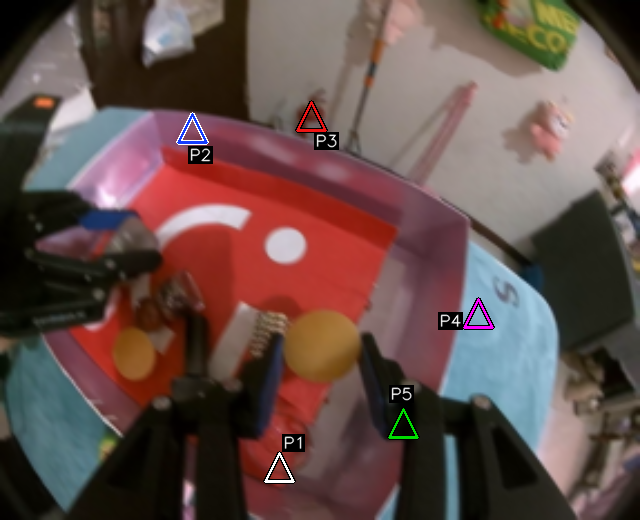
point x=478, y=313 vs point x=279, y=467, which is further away point x=478, y=313
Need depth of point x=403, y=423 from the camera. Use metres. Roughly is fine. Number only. 0.06
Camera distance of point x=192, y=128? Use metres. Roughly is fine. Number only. 0.18
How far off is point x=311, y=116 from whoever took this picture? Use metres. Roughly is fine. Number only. 0.99
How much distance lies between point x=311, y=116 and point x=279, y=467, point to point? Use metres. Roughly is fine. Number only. 1.25
